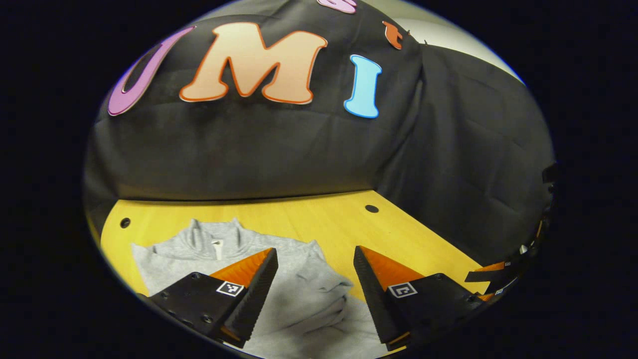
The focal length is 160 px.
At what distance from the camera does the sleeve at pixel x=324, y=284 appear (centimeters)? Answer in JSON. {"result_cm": 21.8}
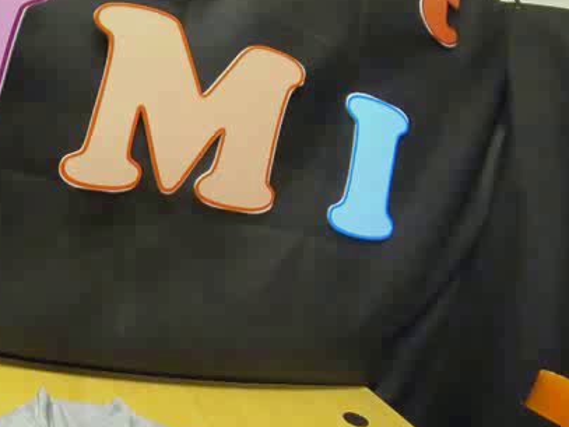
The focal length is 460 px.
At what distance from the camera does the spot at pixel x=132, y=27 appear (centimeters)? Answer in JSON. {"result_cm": 52.7}
